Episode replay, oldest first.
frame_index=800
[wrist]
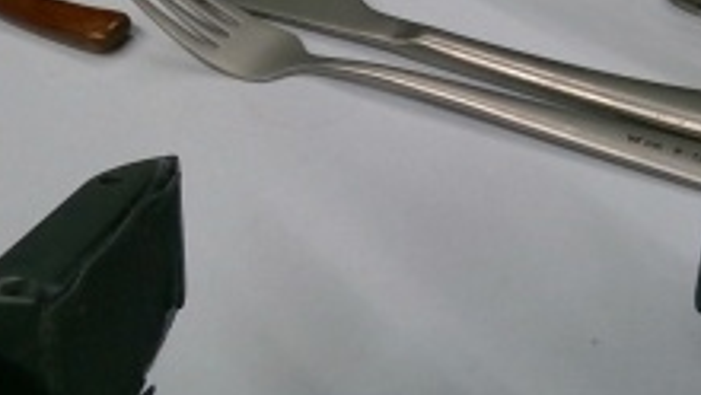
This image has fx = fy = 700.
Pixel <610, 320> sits 14.1 cm from the camera.
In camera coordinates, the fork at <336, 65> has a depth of 19.6 cm.
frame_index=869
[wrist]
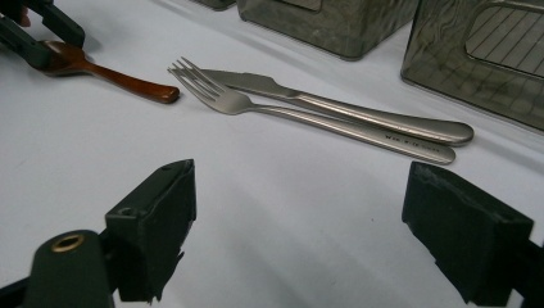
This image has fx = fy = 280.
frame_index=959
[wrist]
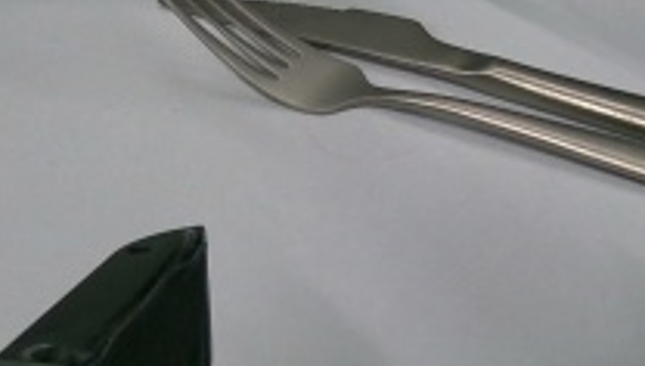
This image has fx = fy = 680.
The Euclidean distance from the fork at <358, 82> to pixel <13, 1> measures 15.2 cm.
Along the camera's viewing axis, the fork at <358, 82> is 19.4 cm out.
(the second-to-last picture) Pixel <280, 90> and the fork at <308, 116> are 3.5 cm apart.
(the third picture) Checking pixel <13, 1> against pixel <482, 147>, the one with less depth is pixel <482, 147>.
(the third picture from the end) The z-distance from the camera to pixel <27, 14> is 22.4 cm.
